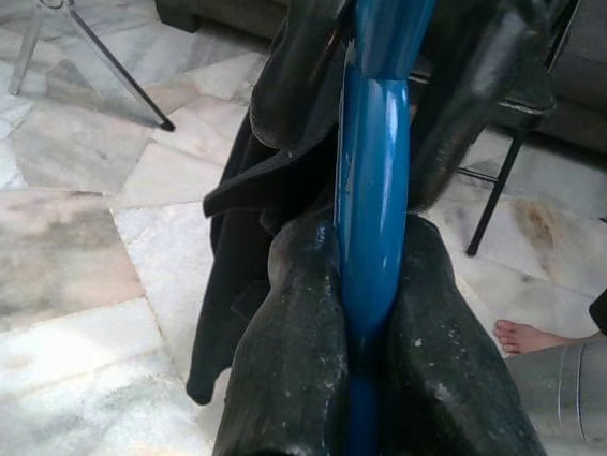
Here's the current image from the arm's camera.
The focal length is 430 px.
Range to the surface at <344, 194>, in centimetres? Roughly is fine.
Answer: roughly 7 cm
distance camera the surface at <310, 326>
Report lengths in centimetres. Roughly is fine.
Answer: roughly 6 cm
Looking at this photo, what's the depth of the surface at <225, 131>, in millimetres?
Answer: roughly 1128 mm
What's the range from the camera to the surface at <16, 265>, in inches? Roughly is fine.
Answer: roughly 33 in
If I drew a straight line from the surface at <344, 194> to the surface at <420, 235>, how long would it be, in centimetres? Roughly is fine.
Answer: roughly 2 cm
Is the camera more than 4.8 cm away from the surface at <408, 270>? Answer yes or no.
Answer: yes
